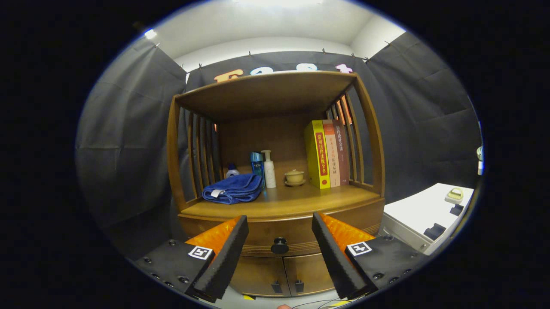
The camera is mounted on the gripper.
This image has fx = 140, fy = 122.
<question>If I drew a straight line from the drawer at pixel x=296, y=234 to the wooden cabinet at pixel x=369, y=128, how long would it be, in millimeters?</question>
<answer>About 408 mm.</answer>
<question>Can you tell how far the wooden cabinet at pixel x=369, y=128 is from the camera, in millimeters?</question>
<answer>About 358 mm.</answer>
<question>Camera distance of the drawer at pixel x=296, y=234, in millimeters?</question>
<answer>About 321 mm.</answer>
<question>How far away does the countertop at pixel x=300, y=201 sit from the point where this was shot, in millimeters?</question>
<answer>About 424 mm.</answer>
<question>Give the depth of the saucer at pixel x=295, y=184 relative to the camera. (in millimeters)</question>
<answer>About 671 mm.</answer>
